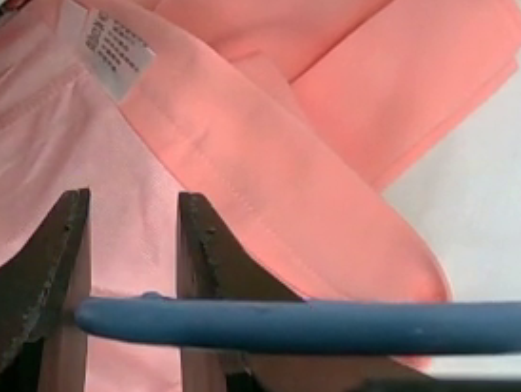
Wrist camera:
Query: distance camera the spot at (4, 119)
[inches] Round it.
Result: 10 inches
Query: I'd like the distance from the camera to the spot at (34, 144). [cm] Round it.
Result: 27 centimetres
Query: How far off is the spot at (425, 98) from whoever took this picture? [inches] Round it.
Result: 14 inches
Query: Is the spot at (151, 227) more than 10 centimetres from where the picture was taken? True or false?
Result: true
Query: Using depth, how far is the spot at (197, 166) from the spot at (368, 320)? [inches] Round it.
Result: 8 inches
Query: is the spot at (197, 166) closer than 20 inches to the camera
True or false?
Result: true
